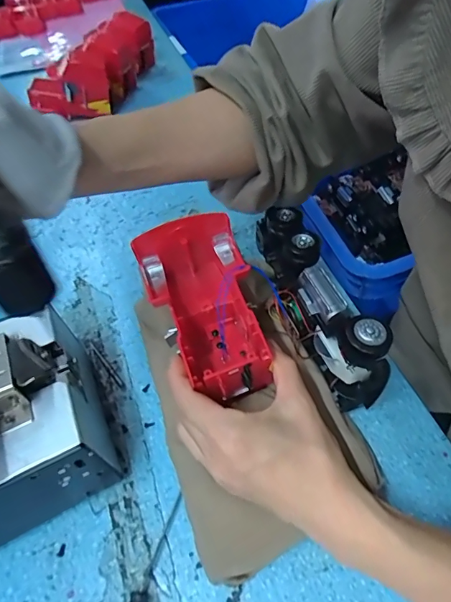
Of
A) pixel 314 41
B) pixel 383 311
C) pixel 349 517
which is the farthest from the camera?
pixel 383 311

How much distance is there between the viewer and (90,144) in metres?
0.237

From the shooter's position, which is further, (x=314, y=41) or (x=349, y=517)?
(x=314, y=41)

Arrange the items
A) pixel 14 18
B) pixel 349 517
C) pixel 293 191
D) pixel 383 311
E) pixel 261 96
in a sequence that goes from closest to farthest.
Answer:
pixel 349 517
pixel 261 96
pixel 293 191
pixel 383 311
pixel 14 18

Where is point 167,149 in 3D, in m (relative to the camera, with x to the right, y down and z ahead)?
(-0.036, -0.100, 0.275)

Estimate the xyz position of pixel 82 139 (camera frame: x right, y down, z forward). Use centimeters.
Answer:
(-7.5, -8.8, 23.1)

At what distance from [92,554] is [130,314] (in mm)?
199

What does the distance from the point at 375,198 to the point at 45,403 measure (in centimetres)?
71.2

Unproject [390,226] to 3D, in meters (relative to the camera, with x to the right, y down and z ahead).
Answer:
(0.322, -0.146, 0.756)

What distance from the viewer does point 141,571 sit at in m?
0.292

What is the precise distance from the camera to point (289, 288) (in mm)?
348

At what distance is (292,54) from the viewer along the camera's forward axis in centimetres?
27.3

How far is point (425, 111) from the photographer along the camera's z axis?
20.9cm

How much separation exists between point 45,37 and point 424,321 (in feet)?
3.155

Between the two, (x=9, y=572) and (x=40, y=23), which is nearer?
(x=9, y=572)

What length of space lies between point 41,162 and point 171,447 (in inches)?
8.18

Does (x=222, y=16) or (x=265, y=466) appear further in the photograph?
(x=222, y=16)

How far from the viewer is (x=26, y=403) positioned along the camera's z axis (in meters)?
0.285

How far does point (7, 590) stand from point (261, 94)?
37.2 cm

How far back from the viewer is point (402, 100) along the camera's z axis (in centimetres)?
21.1

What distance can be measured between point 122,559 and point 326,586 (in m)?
0.137

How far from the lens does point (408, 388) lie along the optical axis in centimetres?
33.2

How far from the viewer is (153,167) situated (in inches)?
10.75
